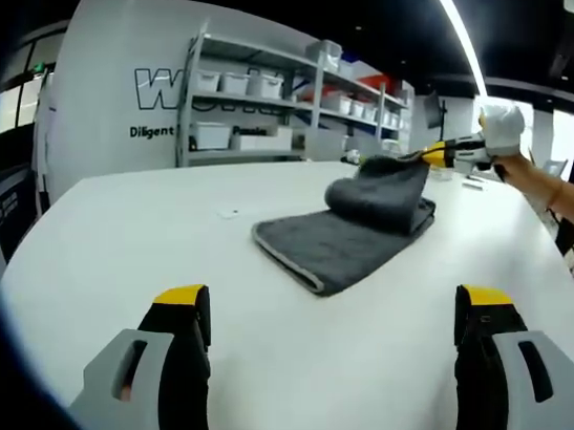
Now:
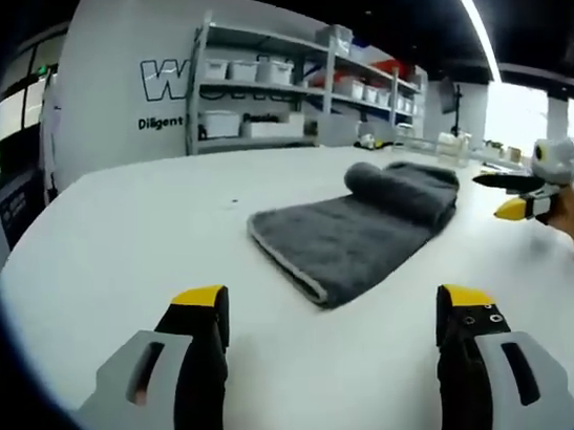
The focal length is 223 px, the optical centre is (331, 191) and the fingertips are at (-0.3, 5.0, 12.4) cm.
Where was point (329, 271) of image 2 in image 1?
[325, 268]
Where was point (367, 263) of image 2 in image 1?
[357, 262]
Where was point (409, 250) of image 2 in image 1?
[392, 252]
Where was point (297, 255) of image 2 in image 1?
[297, 256]
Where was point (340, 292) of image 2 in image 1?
[335, 283]
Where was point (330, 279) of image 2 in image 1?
[326, 274]
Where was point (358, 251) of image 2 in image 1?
[348, 252]
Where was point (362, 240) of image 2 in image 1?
[351, 245]
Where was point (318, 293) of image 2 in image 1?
[316, 284]
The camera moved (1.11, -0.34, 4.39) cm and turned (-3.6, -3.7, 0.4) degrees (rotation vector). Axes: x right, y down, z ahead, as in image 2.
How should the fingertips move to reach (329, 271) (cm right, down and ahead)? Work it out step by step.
In image 1: (325, 268)
Lens distortion: small
Corrected for the turn = (325, 268) rotated by (3.6, 3.7, -0.4) degrees = (340, 253)
Disparity in y = 253 - 271 = -18 px
Pixels from centre = 253 - 191 = 62 px
Depth = (focal length * move down - pixels from centre * move ahead) / disparity = (223 * (-0.34) - 62 * 4.39) / (-18) = (-75.82 - 272.18) / (-18) = -348 / (-18) = 19.3 cm
Right of the camera: about -0.2 cm
Down from the camera: about 7.2 cm
From the fingertips = (right, down, depth) - fingertips = (-0.2, 7.2, 19.3) - (-0.3, 5.0, 12.4) = (0.1, 2.2, 6.9) cm
Would closing now pinch that exact spot? no
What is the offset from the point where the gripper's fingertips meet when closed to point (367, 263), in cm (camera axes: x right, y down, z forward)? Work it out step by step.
In image 1: (357, 262)
Lens distortion: small
Corrected for the turn = (357, 262) rotated by (3.6, 3.7, -0.4) degrees = (372, 247)
Disparity in y = 247 - 263 = -16 px
Pixels from centre = 247 - 191 = 56 px
Depth = (focal length * move down - pixels from centre * move ahead) / disparity = (223 * (-0.34) - 56 * 4.39) / (-16) = (-75.82 - 245.84) / (-16) = -321.66 / (-16) = 20.1 cm
Right of the camera: about 3.5 cm
Down from the camera: about 6.8 cm
From the fingertips = (right, down, depth) - fingertips = (3.5, 6.8, 20.1) - (-0.3, 5.0, 12.4) = (3.8, 1.8, 7.7) cm
Would closing now pinch that exact spot? no
